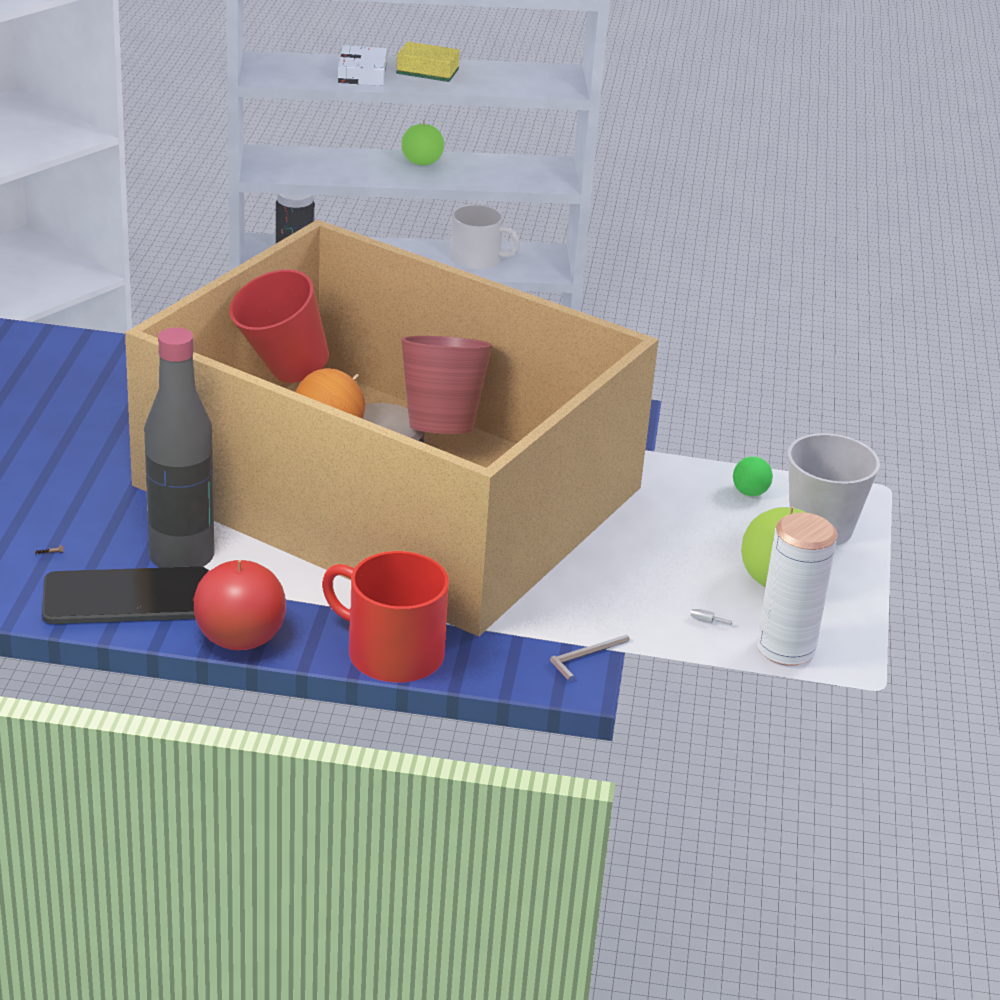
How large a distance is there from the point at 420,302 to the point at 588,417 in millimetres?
290

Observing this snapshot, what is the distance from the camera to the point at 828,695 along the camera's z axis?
2961 mm

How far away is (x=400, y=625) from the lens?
68.96 inches

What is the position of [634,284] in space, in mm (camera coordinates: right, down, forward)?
(257, -412, 3965)

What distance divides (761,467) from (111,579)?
640mm

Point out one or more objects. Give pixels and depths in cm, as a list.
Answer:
- mug (394, 629): 175.4 cm
- cup (282, 323): 197.0 cm

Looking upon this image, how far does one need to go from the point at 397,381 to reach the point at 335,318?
0.09 m

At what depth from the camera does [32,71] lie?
289.5 centimetres

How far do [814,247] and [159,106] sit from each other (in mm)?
1464

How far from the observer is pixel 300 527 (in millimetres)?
1907

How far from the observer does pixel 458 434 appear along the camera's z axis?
2.12 meters

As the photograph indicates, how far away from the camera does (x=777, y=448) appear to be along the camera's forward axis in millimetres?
3505

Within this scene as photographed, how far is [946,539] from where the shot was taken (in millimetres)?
3309

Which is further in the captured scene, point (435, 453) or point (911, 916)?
point (911, 916)

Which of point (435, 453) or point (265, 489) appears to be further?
point (265, 489)

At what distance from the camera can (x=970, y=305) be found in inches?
156.68

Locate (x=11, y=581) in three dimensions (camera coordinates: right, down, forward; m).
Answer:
(-0.441, 0.074, 1.871)
